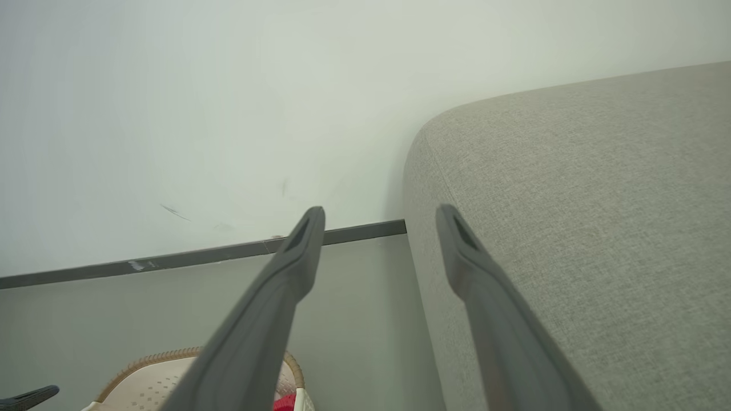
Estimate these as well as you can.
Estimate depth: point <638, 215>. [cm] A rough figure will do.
~18 centimetres

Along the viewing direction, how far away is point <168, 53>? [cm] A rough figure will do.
~41 centimetres

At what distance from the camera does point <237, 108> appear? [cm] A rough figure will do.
~47 centimetres

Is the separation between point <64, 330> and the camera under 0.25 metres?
no

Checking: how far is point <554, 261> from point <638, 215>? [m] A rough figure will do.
~0.07 metres

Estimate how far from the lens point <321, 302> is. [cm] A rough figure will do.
~57 centimetres

